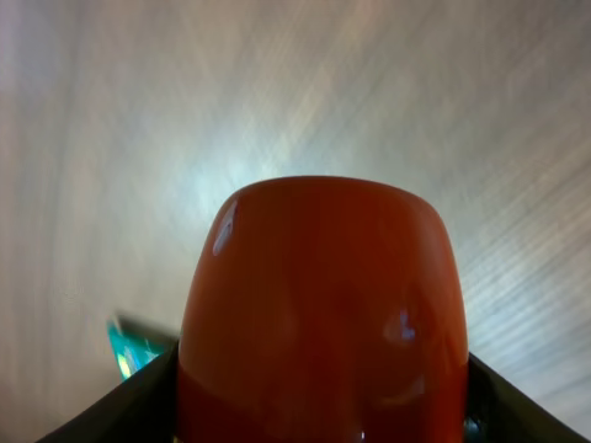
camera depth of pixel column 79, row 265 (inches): 15.5
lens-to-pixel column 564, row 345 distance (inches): 9.6
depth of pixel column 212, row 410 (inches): 2.7
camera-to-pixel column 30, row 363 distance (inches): 22.0
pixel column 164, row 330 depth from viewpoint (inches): 15.7
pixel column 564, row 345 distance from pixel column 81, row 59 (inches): 14.4
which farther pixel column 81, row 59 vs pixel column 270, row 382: pixel column 81, row 59
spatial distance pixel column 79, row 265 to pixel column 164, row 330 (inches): 4.0
